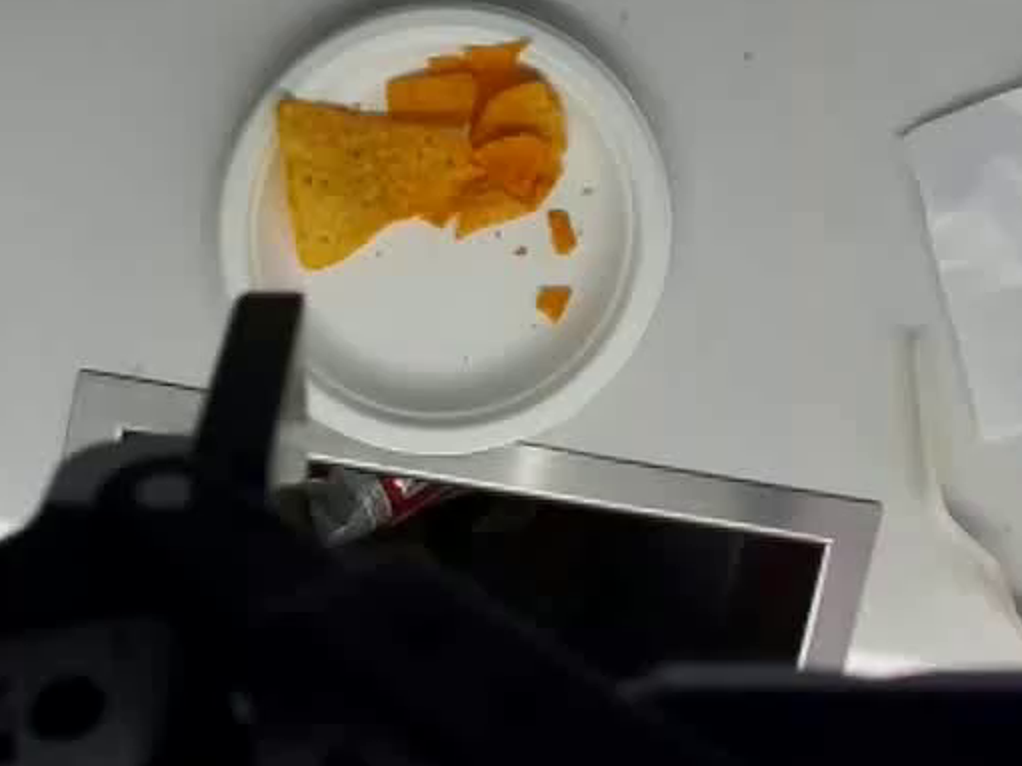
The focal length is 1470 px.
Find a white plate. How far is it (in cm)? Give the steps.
Location: (439, 369)
Edges: (330, 40), (573, 414)
Span in the image = √((573 - 330)² + (414 - 40)²) = 446 px
Real span ≈ 15.4 cm
Distance = focal length · real span / span in the image = 1470 · 15.4 / 446 = 50.8 cm
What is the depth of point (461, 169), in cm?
49.2
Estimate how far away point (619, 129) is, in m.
0.49
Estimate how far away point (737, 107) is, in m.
0.51
